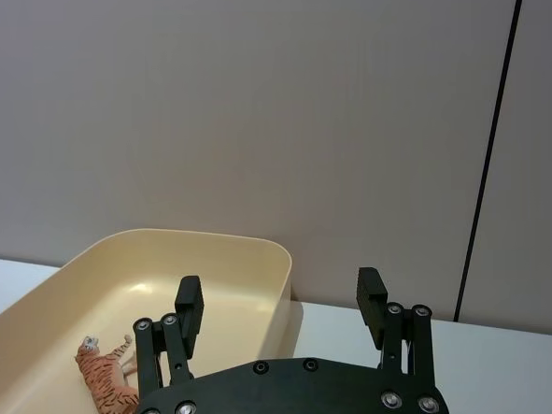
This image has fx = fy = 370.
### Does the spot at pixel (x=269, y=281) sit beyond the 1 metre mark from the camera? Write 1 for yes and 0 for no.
0

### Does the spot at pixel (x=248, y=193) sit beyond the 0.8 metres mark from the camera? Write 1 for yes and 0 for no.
0

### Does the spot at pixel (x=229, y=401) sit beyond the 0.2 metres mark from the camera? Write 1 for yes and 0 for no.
0

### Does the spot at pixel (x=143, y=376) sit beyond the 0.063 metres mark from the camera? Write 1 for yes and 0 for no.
1

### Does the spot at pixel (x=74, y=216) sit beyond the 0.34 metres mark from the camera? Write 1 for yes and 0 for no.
1

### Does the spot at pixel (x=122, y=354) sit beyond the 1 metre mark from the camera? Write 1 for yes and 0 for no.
0

